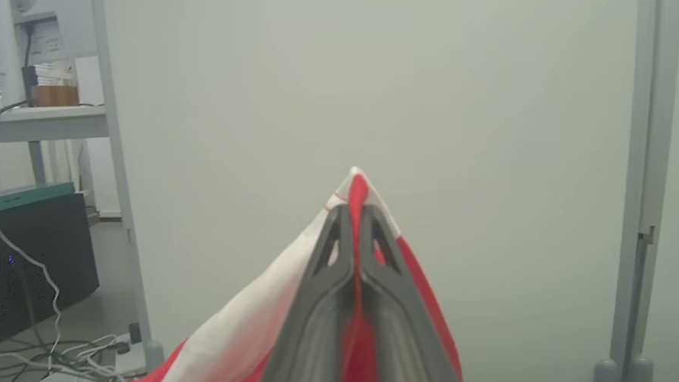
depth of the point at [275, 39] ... 682 mm.
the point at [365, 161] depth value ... 693 mm.
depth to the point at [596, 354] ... 684 mm.
